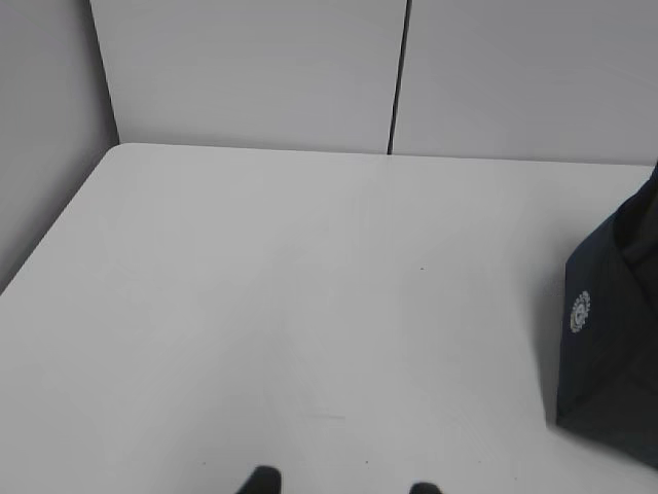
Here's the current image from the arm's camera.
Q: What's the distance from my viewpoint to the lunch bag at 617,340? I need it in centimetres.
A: Approximately 31.6 centimetres
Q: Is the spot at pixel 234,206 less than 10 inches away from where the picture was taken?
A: No
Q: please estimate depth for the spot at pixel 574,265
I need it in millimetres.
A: Approximately 449 millimetres
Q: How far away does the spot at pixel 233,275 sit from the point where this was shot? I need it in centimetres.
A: Approximately 45.6 centimetres
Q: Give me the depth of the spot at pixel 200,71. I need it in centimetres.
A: Approximately 58.4 centimetres
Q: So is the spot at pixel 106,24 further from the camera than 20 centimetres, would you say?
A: Yes
